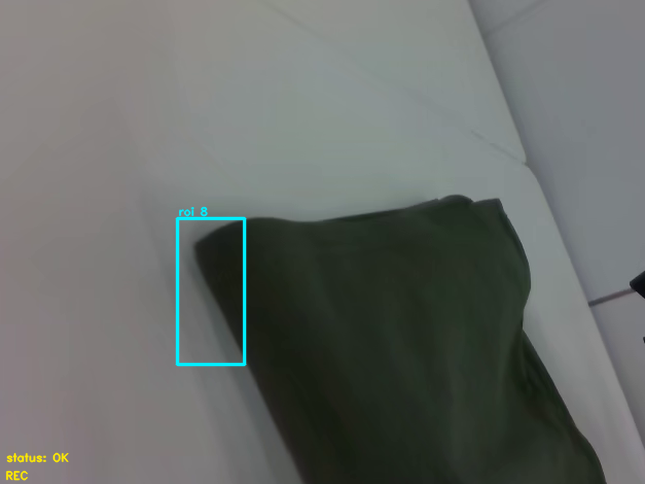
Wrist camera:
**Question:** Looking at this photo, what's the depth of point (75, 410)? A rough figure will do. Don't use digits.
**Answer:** eighteen centimetres

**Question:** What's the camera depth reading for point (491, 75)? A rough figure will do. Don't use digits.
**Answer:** eighty centimetres

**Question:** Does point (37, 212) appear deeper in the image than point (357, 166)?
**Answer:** no

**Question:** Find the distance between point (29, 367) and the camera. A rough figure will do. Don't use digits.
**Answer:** eighteen centimetres

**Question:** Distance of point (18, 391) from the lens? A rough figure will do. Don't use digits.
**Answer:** seventeen centimetres

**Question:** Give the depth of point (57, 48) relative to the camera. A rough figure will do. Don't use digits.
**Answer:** twenty-four centimetres

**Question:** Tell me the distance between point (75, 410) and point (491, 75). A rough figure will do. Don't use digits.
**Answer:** seventy-two centimetres

